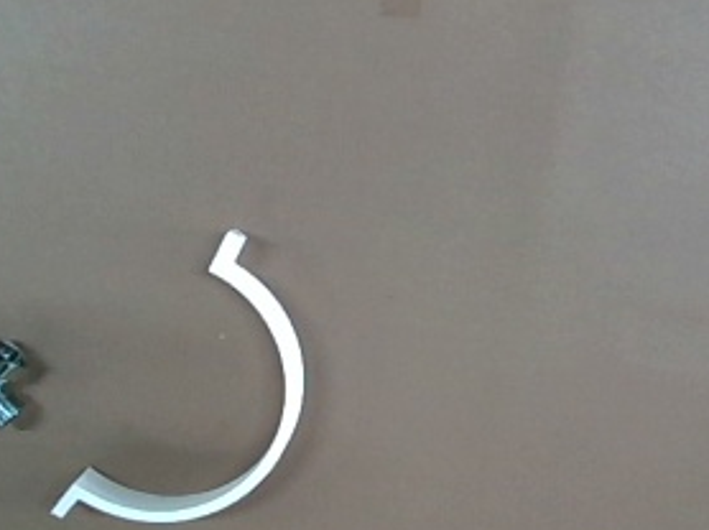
What distance separates the spot at pixel 167,380 from the camera in inches?
23.5 inches
Determine whether the spot at pixel 651,487 is positioned at a distance of less than 15 inches from the camera. (Y/N)
N
Not the pixel distance, the real one: how far is the spot at pixel 485,182 from the spot at pixel 281,179 in inches?
4.6 inches
Give the depth of the spot at pixel 281,179 relative to the camera. (Unit: inches)
22.8 inches
How far from the camera would you say the spot at pixel 251,355 is in inches?
23.3 inches
